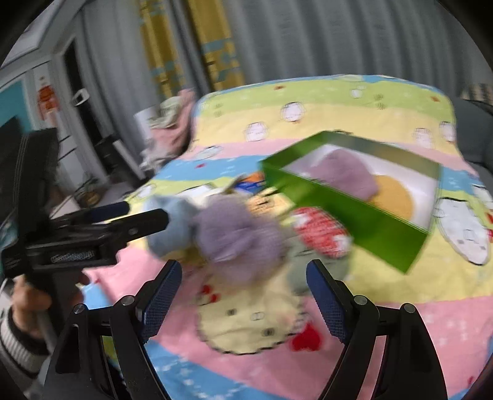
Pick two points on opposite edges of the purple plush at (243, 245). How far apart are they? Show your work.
Actual size ≈ 10.5 cm
Edges: (196, 217), (277, 266)
Size in pixels = √((277 − 196)² + (266 − 217)²) = 95 px
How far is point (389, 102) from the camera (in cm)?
39.4
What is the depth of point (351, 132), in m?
0.49
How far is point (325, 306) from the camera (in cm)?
8.3
